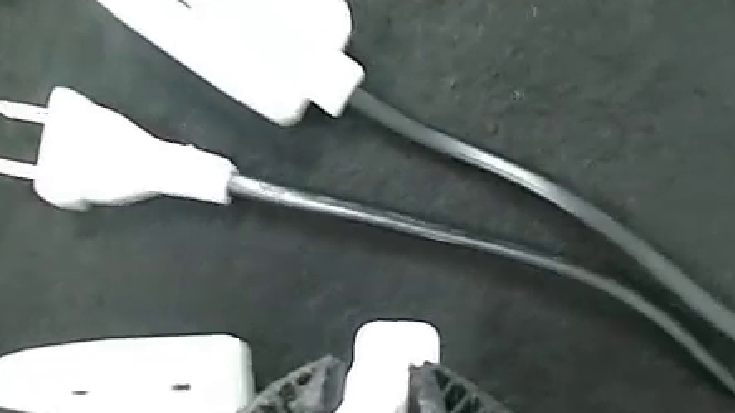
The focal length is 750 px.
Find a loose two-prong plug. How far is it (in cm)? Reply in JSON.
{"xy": [102, 166], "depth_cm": 15.9}
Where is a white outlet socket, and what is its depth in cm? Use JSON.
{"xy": [218, 0], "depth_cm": 14.8}
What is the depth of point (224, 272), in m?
0.168
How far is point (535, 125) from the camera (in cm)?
16.7
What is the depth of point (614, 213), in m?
0.168
